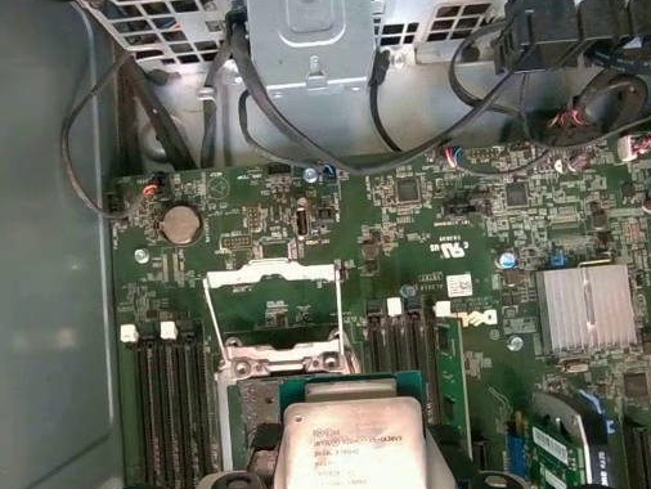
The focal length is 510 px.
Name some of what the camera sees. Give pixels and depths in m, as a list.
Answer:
- cpu [349, 465]: 0.153 m

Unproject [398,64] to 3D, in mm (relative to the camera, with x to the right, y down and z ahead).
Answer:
(42, -103, 293)

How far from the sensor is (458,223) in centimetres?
27.4

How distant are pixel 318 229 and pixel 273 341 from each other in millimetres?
64

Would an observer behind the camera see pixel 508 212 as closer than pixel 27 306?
No

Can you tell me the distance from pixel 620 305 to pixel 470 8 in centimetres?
16.9

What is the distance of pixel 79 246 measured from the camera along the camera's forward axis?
0.248 metres

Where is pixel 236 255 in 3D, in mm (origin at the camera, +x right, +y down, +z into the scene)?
(-48, 6, 275)

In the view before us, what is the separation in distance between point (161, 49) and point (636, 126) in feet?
0.856

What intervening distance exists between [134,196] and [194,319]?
0.245 feet

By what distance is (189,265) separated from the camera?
0.901 feet

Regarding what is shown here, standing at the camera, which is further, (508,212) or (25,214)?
(508,212)

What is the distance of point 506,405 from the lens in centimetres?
26.6

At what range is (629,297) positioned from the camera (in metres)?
0.258

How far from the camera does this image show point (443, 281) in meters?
0.272

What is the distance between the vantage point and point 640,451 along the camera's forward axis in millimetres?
257

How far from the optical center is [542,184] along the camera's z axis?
10.81 inches
